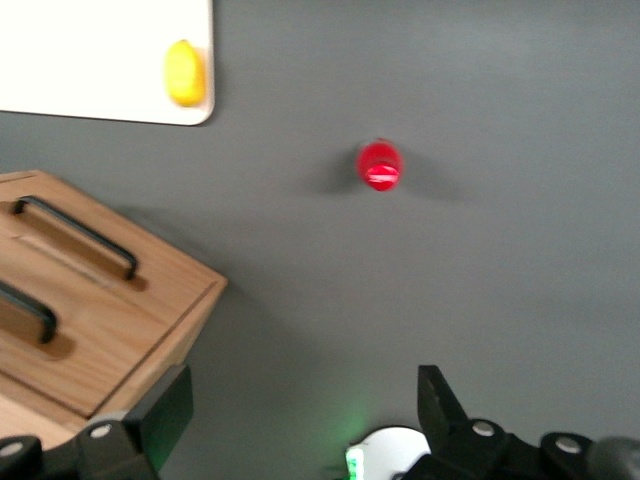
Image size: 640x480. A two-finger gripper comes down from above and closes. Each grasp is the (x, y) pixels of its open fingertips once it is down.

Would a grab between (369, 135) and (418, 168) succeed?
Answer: No

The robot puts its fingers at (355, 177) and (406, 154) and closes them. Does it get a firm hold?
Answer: Yes

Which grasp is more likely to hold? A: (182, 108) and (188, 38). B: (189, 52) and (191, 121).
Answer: A

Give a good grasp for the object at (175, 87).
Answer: [[162, 72], [216, 82]]

